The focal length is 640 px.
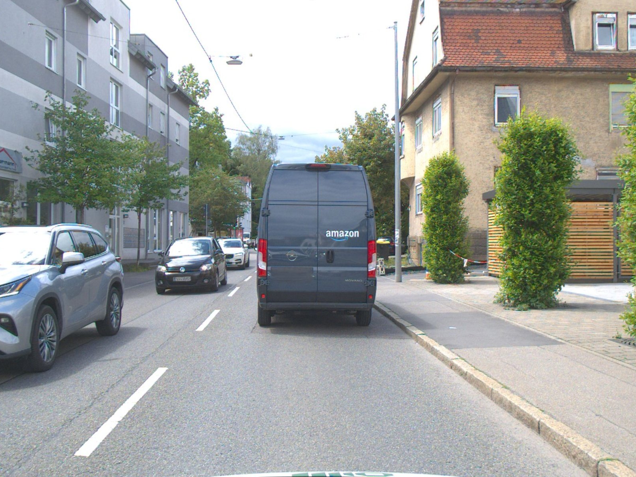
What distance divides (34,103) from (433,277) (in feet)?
52.1

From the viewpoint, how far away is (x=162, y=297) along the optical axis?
684 inches

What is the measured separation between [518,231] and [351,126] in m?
29.1

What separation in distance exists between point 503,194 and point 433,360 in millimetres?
5563

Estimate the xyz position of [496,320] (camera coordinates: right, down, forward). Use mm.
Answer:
(3101, 1350, 11200)

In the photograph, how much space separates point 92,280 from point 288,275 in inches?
121

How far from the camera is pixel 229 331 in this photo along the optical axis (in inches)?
420

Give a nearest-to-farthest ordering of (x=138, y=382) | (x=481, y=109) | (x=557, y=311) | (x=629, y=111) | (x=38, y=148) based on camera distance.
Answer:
(x=138, y=382), (x=629, y=111), (x=557, y=311), (x=38, y=148), (x=481, y=109)

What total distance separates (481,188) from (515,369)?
67.1 feet

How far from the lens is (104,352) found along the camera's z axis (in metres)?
8.74

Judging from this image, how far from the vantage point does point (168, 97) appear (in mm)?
41498

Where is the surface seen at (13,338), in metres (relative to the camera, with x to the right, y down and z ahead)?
(-3.32, 1.04, 6.96)

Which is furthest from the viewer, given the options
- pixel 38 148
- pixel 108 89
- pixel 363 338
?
pixel 108 89

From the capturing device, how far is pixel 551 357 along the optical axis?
7.79 m

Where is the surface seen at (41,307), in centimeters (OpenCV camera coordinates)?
(-312, 74, 723)

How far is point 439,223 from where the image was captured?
19.3 metres

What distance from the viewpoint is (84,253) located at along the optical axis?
29.3 feet

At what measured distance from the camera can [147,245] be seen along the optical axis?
37051 mm

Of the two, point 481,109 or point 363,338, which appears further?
point 481,109

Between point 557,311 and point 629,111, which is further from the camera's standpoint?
point 557,311

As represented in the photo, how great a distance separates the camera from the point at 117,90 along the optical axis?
33.3m

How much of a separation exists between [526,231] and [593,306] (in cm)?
187

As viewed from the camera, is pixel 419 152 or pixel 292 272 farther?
pixel 419 152
